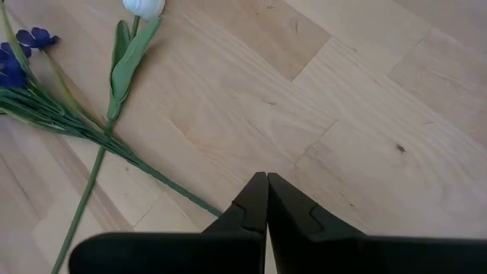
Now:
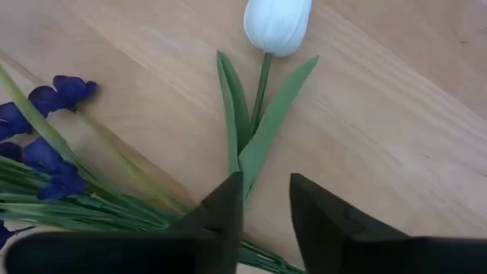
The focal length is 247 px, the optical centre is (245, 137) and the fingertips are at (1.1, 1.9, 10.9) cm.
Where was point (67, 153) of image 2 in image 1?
[24, 67]
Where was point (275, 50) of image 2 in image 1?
[138, 13]
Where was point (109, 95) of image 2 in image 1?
[65, 47]
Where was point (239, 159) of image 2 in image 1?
[112, 75]
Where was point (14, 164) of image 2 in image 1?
out of view
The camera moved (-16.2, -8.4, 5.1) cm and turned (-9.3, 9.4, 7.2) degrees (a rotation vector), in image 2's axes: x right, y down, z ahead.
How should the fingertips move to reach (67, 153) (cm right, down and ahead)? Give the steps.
Same point in image 1: (24, 67)
Lens distortion: small
Corrected for the turn = (24, 67) rotated by (9.3, -9.4, -7.2) degrees = (-93, 42)
Parallax in x = -93 - 67 = -160 px
Pixels from centre = -93 - 245 = -338 px
Depth = (focal length · move right - pixels from centre · move ahead) / parallax = (247 · (-16.2) - (-338) · 5.1) / (-160) = (-4001.4 - (-1723.8)) / (-160) = -2277.6 / (-160) = 14.2 cm
Right of the camera ≈ -10.4 cm
Down from the camera ≈ 0.9 cm
From the fingertips = (right, down, depth) - fingertips = (-10.4, 0.9, 14.2) - (1.1, 1.9, 10.9) = (-11.5, -1.0, 3.3) cm
Would the fingertips close on that exact spot? no
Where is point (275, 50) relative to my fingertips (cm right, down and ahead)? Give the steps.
Same point in image 1: (138, 13)
Lens distortion: small
Corrected for the turn = (138, 13) rotated by (9.3, -9.4, -7.2) degrees = (49, -38)
Parallax in x = 49 - 275 = -226 px
Pixels from centre = 49 - 245 = -196 px
Depth = (focal length · move right - pixels from centre · move ahead) / parallax = (247 · (-16.2) - (-196) · 5.1) / (-226) = (-4001.4 - (-999.6)) / (-226) = -3001.8 / (-226) = 13.3 cm
Right of the camera = (x - centre x) · depth / focal length = (275 - 245) · 13.3 / 247 = 1.6 cm
Down from the camera = (y - centre y) · depth / focal length = (50 - 137) · 13.3 / 247 = -4.7 cm
From the fingertips = (right, down, depth) - fingertips = (1.6, -4.7, 13.3) - (1.1, 1.9, 10.9) = (0.5, -6.6, 2.4) cm
Would the fingertips close on that exact spot? no
